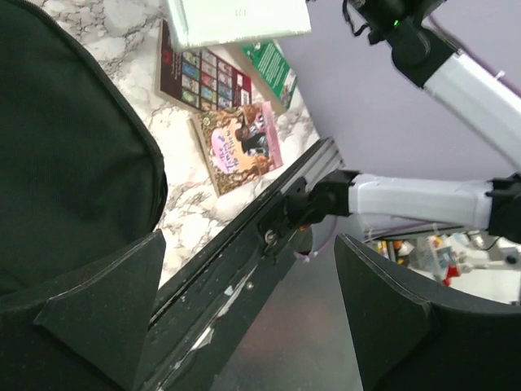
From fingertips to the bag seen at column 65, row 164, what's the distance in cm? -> About 22.2 cm.
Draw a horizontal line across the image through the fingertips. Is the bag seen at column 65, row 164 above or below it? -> Above.
